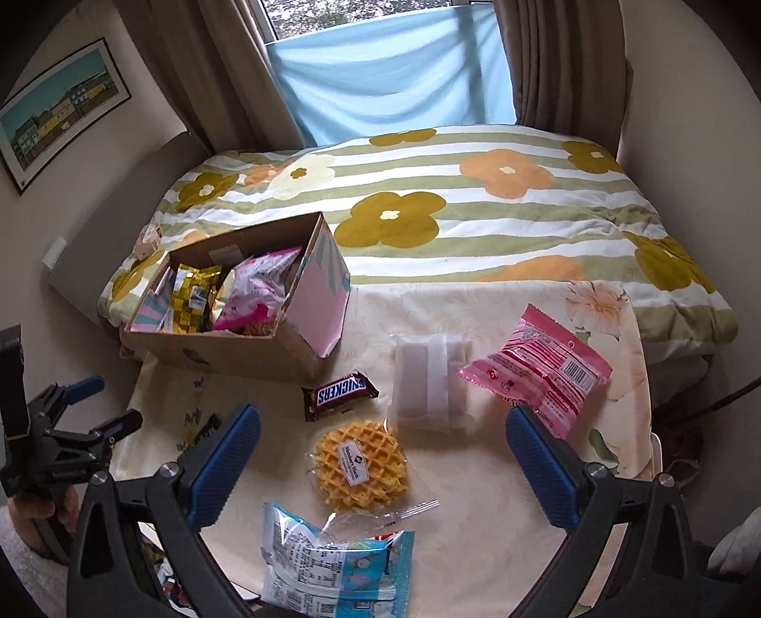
At which pixel can you see the translucent white wrapped block, and how far away, in cm? Write 'None' for anything that's not in the picture.
(431, 381), 25.4cm
blue-and-white foil packet visible?
yes
Camera distance of the pink foil packet at pixel (538, 369)? Measure in cm. Write 'None' for anything that's not in the picture.
21.0cm
